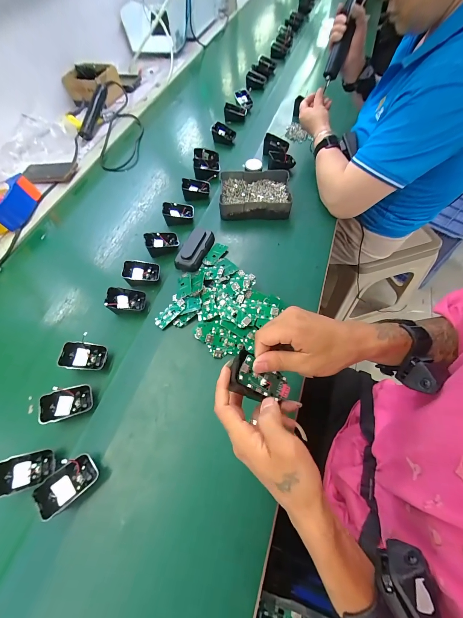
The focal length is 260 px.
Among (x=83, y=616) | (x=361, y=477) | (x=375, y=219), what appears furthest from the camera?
(x=375, y=219)

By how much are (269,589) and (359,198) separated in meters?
0.653

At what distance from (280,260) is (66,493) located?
1.688ft

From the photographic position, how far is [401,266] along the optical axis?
0.853 meters

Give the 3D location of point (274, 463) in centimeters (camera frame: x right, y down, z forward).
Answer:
(3.8, 13.6, 22.6)

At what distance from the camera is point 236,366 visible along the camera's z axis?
27.3 centimetres

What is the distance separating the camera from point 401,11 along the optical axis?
442 mm

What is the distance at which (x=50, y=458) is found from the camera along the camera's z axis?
37.2 centimetres

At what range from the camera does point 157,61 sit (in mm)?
1122

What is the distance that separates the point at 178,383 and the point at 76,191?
2.194ft

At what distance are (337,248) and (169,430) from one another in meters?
0.692

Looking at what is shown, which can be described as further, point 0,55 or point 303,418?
point 0,55

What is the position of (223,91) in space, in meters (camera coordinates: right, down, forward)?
(-0.039, -1.042, 1.231)

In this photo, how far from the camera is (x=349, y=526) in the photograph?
1.376ft

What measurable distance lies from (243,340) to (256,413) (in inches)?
6.12

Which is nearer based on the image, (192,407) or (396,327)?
(396,327)

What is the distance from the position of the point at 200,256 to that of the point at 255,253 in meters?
0.119

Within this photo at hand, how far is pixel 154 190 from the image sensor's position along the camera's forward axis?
68.5 cm

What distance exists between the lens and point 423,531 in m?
0.250

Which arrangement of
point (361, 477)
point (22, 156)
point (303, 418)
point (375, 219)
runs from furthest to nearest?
point (22, 156) > point (375, 219) > point (303, 418) > point (361, 477)

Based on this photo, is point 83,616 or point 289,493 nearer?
point 289,493

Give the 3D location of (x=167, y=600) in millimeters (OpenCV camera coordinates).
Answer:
(-75, 339, 299)

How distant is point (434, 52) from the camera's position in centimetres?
44.0
